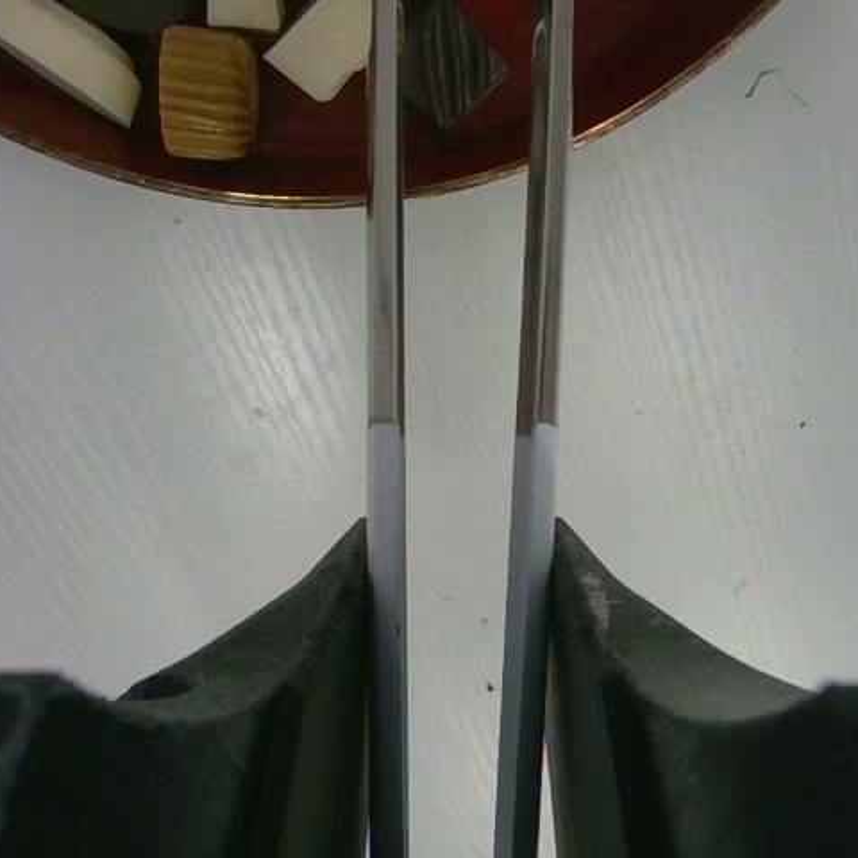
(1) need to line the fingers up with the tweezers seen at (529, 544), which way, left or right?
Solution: It's right for the tweezers seen at (529, 544).
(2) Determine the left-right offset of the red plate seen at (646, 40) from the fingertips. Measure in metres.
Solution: Roughly 0.046 m right for the red plate seen at (646, 40).
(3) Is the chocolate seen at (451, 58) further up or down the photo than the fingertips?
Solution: In the photo, the chocolate seen at (451, 58) appears further up.
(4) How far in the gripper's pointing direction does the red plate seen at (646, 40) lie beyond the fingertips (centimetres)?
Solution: About 11.7 cm.
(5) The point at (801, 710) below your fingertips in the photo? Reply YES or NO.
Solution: YES.
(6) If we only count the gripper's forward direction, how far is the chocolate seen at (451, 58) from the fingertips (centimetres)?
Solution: The chocolate seen at (451, 58): 10.3 cm.
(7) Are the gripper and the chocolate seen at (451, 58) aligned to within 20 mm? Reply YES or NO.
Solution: NO
